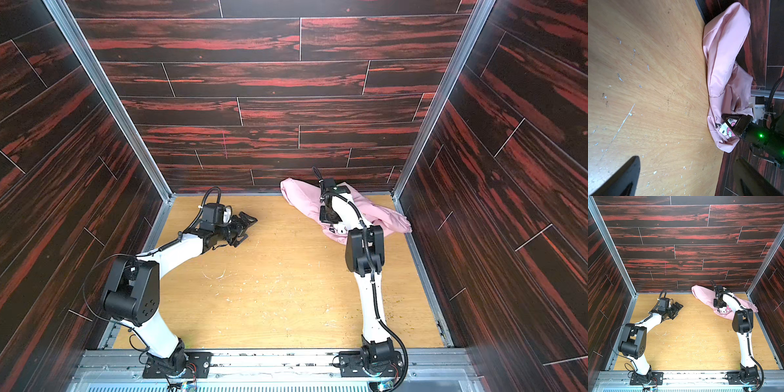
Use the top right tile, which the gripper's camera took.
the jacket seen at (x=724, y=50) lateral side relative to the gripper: right
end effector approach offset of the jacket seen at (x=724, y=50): 26.6 centimeters
